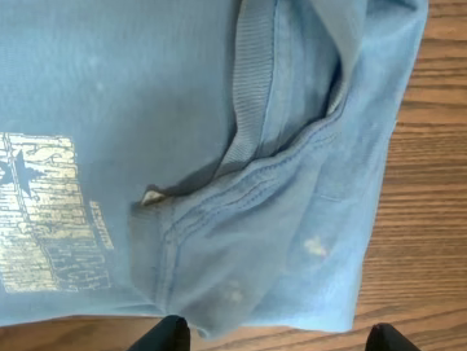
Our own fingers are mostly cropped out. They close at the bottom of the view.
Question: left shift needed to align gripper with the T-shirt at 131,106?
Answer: Yes

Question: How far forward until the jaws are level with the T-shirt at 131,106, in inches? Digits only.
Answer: 4

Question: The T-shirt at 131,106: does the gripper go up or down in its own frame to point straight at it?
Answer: up

